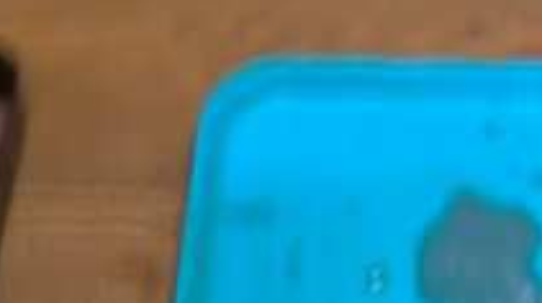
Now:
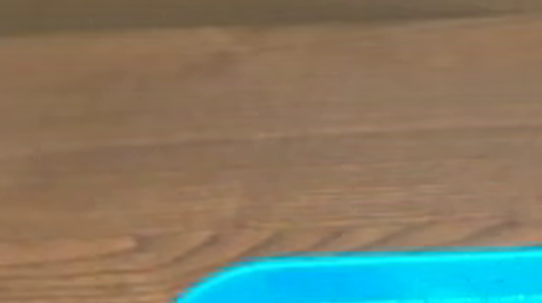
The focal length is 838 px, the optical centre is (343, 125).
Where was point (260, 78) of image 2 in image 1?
out of view
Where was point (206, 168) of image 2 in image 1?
out of view
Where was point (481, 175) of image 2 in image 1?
out of view
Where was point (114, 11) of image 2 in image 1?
out of view
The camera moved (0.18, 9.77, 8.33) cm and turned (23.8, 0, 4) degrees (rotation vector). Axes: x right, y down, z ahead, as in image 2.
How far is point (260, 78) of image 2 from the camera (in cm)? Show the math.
Match in image 1: out of view, so can't triangulate
Depth by eye ≈ 54.0 cm
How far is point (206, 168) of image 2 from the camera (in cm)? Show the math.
Match in image 1: out of view, so can't triangulate
Depth by eye ≈ 45.0 cm
